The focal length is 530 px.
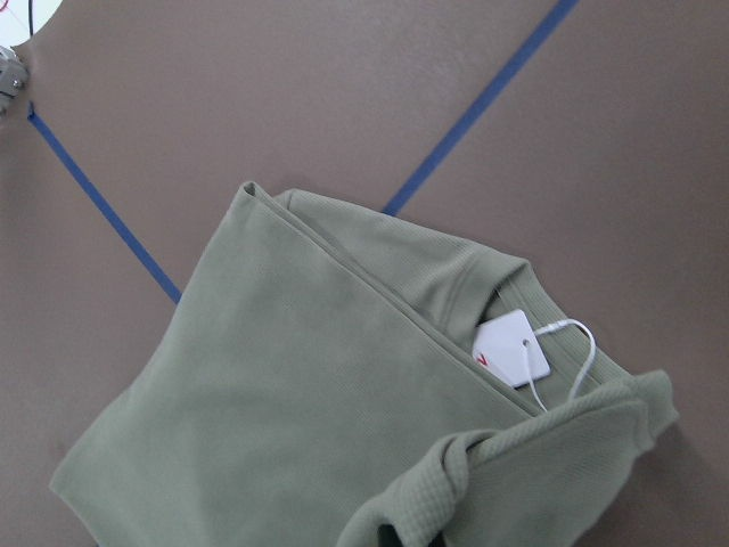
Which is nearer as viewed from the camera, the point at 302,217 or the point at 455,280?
the point at 455,280

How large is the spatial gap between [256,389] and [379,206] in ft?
0.517

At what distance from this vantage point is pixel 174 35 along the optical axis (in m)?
0.449

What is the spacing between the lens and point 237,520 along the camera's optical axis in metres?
0.377

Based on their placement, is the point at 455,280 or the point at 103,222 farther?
the point at 103,222

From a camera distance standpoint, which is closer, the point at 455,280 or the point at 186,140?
the point at 455,280

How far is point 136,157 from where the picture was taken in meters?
0.451

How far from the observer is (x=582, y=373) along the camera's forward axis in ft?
0.993

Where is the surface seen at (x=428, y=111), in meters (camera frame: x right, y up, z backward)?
(0.042, 0.109, -0.356)

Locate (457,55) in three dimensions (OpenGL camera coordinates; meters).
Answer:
(0.061, 0.145, -0.353)

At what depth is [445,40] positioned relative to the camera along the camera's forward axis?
35.7 cm

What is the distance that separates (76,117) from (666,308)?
0.501 metres

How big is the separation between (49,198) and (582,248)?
0.459 m

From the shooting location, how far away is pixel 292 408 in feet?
1.208

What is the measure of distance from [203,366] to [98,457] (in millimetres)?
128

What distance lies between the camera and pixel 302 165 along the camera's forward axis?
0.387 meters

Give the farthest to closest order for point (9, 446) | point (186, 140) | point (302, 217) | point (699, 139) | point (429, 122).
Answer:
point (9, 446), point (186, 140), point (302, 217), point (429, 122), point (699, 139)

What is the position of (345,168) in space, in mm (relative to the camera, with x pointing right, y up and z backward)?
(-14, 74, -374)

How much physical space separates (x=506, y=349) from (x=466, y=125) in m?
0.146

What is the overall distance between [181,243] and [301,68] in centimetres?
16.6

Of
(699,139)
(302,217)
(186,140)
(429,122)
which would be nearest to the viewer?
(699,139)

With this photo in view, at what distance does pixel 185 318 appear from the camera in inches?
16.26

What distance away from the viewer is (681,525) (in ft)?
0.913
